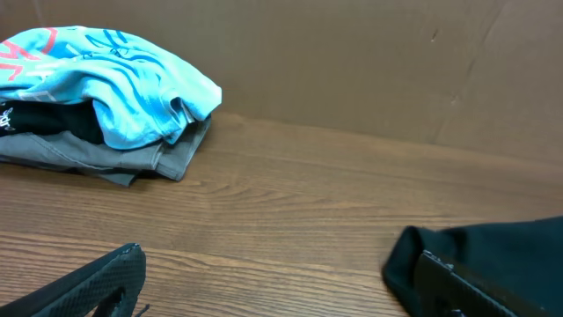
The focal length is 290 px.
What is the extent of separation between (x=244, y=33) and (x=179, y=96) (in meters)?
0.223

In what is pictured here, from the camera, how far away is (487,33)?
0.523 metres

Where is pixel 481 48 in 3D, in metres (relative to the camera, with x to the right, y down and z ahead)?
(0.378, -0.210, 0.538)

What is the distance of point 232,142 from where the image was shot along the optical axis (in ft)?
1.658

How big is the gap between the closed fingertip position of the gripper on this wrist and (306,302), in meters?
0.200

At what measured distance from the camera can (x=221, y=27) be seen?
20.32 inches

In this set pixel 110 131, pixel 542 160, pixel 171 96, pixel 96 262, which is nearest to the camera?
pixel 96 262

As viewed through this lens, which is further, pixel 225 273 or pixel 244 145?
pixel 244 145

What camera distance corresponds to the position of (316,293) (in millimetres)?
277

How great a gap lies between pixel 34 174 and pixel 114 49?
0.190 m

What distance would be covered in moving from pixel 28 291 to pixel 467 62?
717 millimetres

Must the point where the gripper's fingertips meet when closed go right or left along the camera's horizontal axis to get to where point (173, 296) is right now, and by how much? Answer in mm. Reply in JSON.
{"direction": "left", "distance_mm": 95}

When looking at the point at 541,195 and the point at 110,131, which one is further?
the point at 541,195

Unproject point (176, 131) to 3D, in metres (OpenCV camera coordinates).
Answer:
(-0.142, -0.037, 0.380)

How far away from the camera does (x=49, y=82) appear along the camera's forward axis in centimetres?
31.4

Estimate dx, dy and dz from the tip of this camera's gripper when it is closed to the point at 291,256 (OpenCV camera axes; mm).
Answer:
(10, 72, 215)

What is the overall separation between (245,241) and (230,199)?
2.90 inches

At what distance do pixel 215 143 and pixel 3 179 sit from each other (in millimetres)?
270

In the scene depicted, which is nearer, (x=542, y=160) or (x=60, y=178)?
(x=60, y=178)

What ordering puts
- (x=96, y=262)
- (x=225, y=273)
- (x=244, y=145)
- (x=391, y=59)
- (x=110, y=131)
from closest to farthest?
(x=96, y=262) < (x=225, y=273) < (x=110, y=131) < (x=244, y=145) < (x=391, y=59)

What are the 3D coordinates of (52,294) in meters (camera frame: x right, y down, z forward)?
(-0.049, 0.029, 0.060)

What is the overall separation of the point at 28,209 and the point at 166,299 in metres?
0.195

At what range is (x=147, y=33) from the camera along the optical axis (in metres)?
0.521

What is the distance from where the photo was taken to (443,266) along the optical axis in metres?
0.081

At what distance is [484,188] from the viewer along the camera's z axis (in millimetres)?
506

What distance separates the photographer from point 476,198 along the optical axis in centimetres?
47.5

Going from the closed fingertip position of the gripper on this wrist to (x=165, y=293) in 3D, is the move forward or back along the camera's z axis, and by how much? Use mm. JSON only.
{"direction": "forward", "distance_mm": 156}
